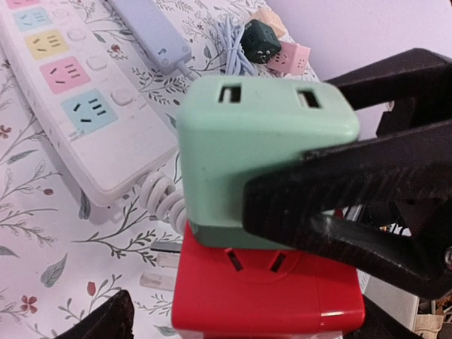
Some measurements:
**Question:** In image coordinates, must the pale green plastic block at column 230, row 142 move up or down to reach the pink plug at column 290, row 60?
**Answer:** Up

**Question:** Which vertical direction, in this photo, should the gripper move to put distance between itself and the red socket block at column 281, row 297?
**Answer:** Down

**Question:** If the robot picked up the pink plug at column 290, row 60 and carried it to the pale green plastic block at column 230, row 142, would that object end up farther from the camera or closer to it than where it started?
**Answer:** Closer

